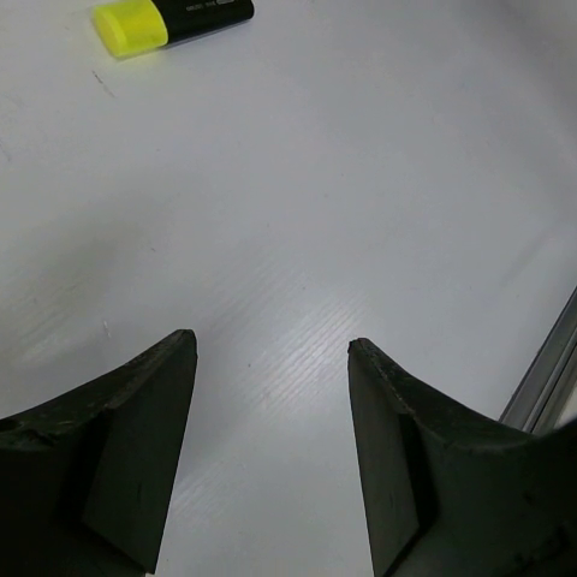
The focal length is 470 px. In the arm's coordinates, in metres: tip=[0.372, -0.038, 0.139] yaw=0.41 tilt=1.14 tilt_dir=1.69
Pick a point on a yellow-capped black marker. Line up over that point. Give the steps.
Yellow-capped black marker: at (132, 27)
Going straight down, the gripper lands at: (153, 357)
Offset right in the image ≈ -0.029 m
Offset up in the image ≈ 0.175 m
Image right, in the arm's axes = (cos(yaw), sin(yaw)) = (cos(0.41), sin(0.41)) = (0.917, 0.399)
Image up, in the arm's axes = (-sin(yaw), cos(yaw)) = (-0.399, 0.917)
Move = offset right × image right + offset up × image up = -0.029 × (0.917, 0.399) + 0.175 × (-0.399, 0.917) = (-0.096, 0.149) m
Target = tip + move = (0.372, -0.038) + (-0.096, 0.149) = (0.276, 0.111) m
Length of the move = √((-0.096)² + 0.149²) = 0.177 m
Lined up before the move (within 0.02 m)? 0.177 ≥ 0.02, so no
